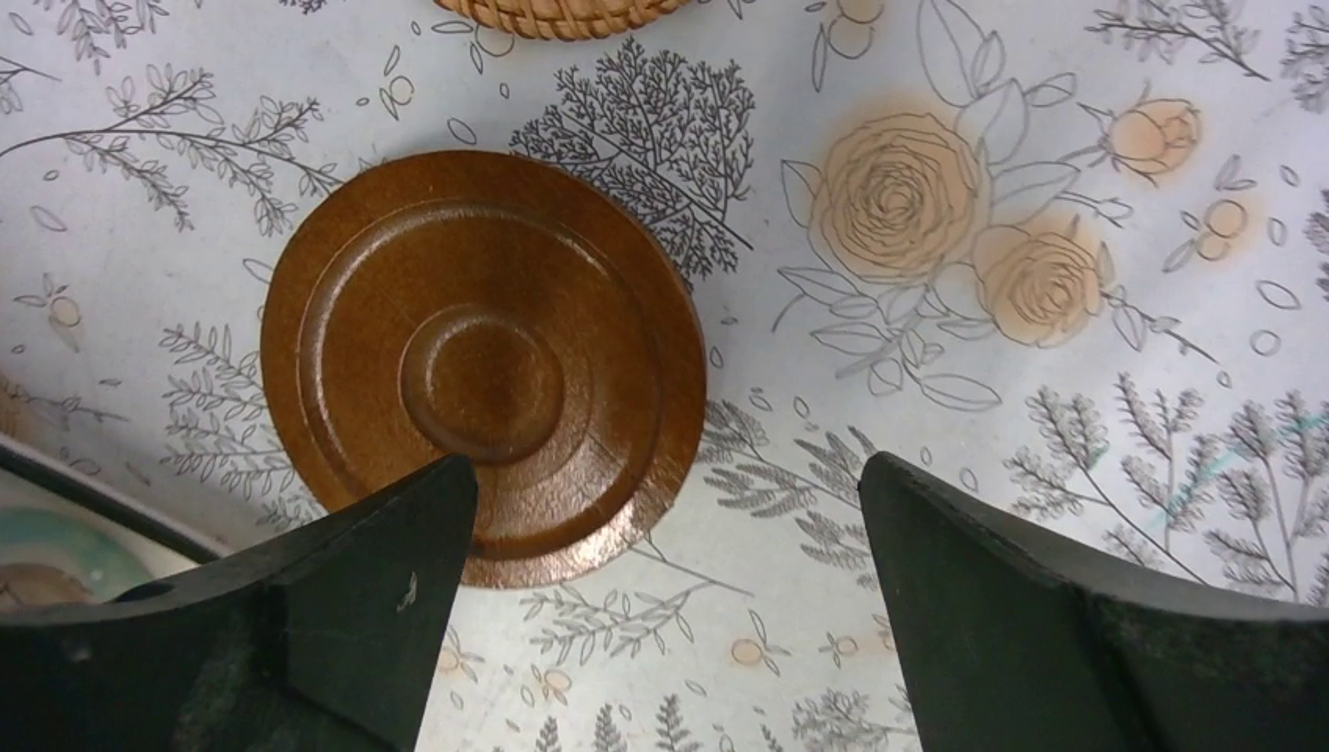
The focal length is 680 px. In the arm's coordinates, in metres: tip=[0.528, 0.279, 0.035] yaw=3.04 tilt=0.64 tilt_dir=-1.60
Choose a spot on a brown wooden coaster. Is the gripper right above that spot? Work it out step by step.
Brown wooden coaster: at (481, 332)
Spot straight below the gripper: (673, 437)
Error right in the image ≈ -0.046 m
Error up in the image ≈ 0.026 m
Image right, in the arm's axes = (cos(yaw), sin(yaw)) = (cos(3.04), sin(3.04)) = (-0.995, 0.101)
Image up, in the arm's axes = (-sin(yaw), cos(yaw)) = (-0.101, -0.995)
Move = error right · image right + error up · image up = -0.046 · (-0.995, 0.101) + 0.026 · (-0.101, -0.995) = (0.043, -0.031) m
Target = tip + move = (0.528, 0.279) + (0.043, -0.031) = (0.571, 0.248) m
Distance to move = √(0.043² + (-0.031)²) = 0.053 m
Lined up (within 0.02 m)? 0.053 ≥ 0.02, so no
